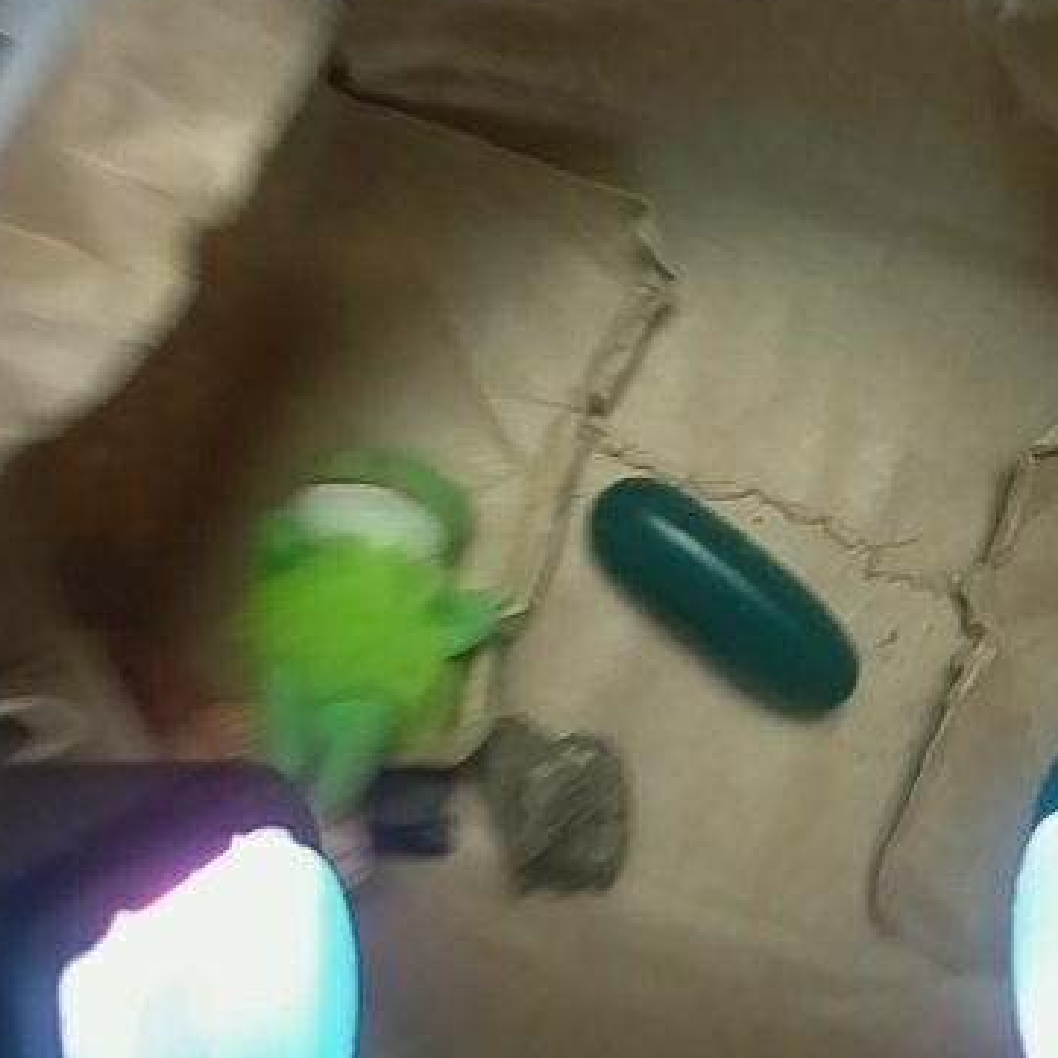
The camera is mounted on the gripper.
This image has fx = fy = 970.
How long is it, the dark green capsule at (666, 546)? about 2.8 in
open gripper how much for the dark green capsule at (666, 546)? about 1.0 in
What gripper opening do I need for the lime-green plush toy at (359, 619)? about 2.2 in
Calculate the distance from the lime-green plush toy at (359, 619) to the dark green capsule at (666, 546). about 2.7 in
